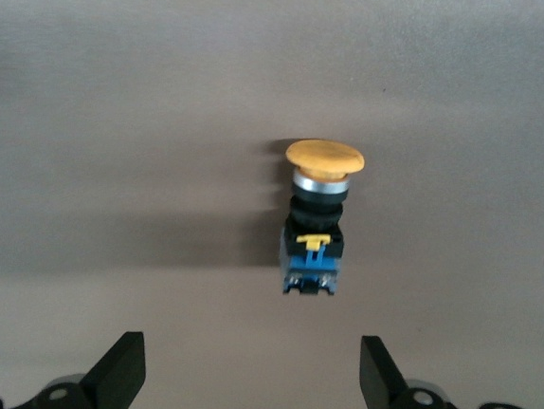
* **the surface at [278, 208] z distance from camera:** 218 millimeters
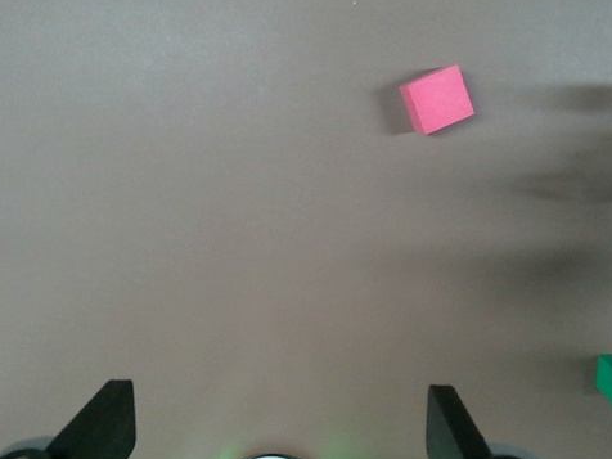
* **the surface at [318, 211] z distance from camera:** 653 millimeters
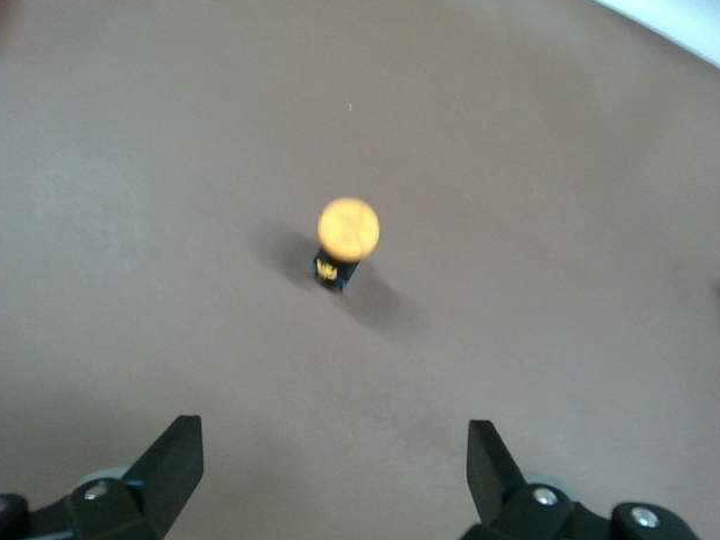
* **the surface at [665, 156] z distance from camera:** 427 millimeters
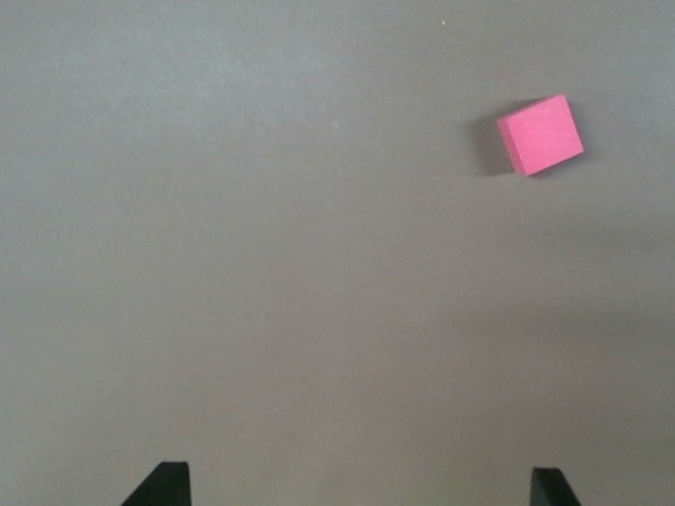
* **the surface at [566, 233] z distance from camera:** 617 millimeters
